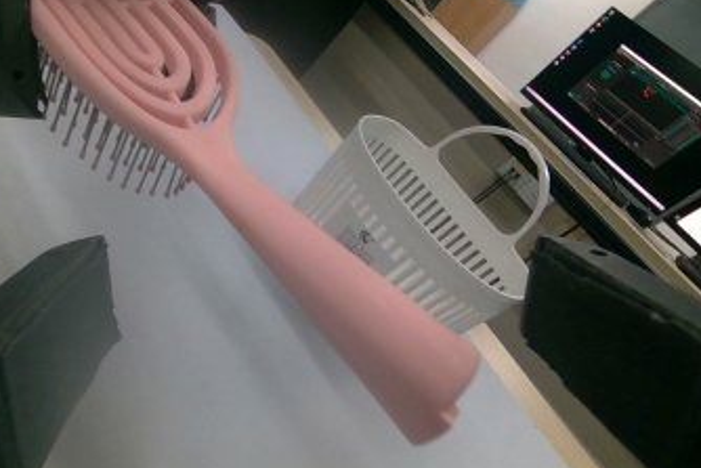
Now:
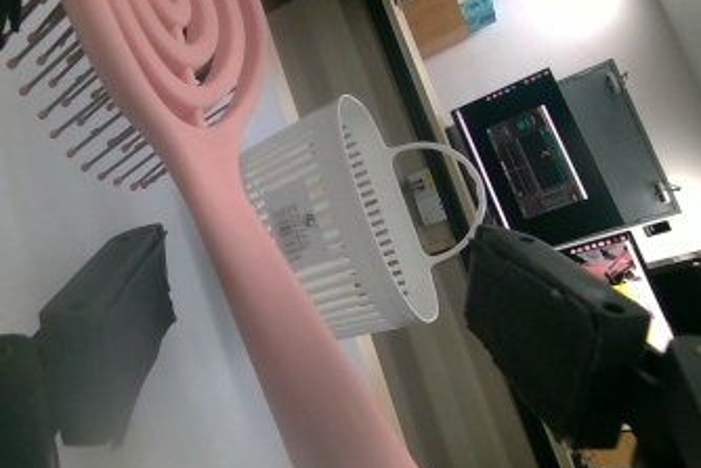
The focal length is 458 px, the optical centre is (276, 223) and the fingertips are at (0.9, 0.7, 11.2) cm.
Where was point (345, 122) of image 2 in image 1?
[372, 140]
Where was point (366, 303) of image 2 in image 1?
[444, 296]
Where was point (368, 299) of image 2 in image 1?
[445, 291]
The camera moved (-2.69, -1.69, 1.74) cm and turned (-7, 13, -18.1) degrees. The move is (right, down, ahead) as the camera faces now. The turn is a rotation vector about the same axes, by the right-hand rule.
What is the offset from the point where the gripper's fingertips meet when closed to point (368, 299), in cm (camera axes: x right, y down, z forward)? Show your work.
Same point in image 1: (445, 291)
Lens distortion: small
Corrected for the turn = (445, 291) rotated by (7, -13, 18.1) degrees = (316, 263)
Parallax in x = 316 - 368 = -52 px
Pixels from centre = 316 - 276 = 40 px
Depth = (focal length · move right - pixels from centre · move ahead) / parallax = (458 · (-2.69) - 40 · 1.74) / (-52) = (-1232.02 - 69.6) / (-52) = -1301.62 / (-52) = 25.0 cm
Right of the camera = (x - centre x) · depth / focal length = (368 - 276) · 25.0 / 458 = 5.0 cm
Down from the camera = (y - centre y) · depth / focal length = (299 - 223) · 25.0 / 458 = 4.1 cm
Offset = (right, down, depth) - fingertips = (5.0, 4.1, 25.0) - (0.9, 0.7, 11.2) = (4.1, 3.4, 13.8) cm
Between the fingers? no
